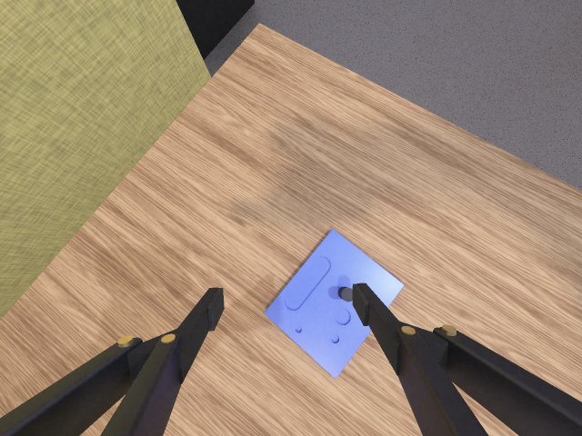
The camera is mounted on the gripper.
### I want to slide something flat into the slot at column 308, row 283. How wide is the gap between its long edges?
1.9 cm.

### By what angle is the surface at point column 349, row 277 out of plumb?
90°.

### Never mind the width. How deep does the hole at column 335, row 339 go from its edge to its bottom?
0.4 cm.

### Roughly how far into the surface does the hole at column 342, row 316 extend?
0.3 cm.

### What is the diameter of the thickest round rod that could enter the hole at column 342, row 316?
1.7 cm.

